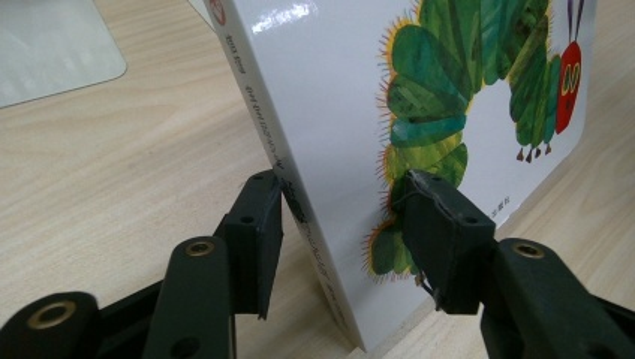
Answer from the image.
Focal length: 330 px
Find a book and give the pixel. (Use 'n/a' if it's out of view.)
column 352, row 112
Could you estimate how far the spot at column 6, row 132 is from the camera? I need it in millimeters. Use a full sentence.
From the viewpoint of this photo, the spot at column 6, row 132 is 148 millimetres away.
